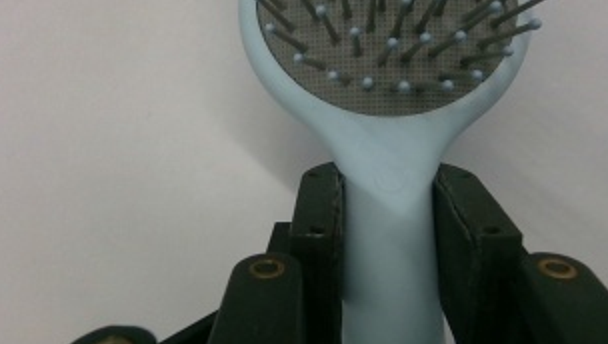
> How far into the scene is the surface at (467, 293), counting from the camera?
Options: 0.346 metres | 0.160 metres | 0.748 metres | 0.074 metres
0.074 metres
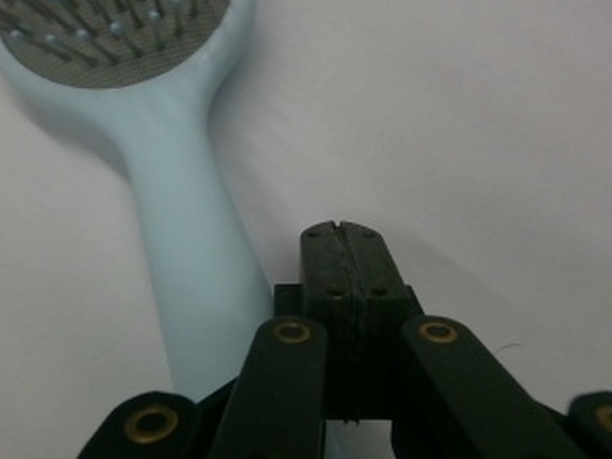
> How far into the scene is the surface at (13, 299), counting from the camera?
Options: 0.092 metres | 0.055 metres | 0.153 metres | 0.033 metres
0.153 metres
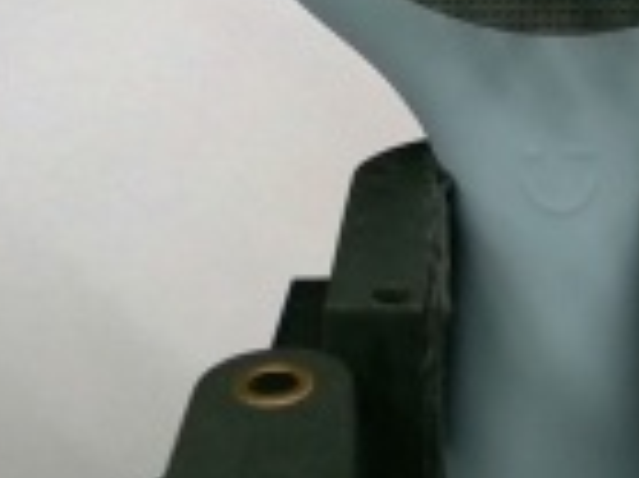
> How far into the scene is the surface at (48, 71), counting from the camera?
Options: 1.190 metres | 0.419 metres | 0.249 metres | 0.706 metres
0.419 metres
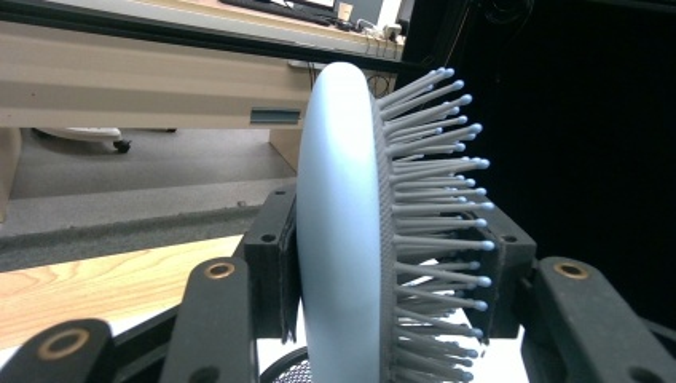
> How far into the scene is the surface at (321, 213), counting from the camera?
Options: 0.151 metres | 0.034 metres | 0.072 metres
0.072 metres
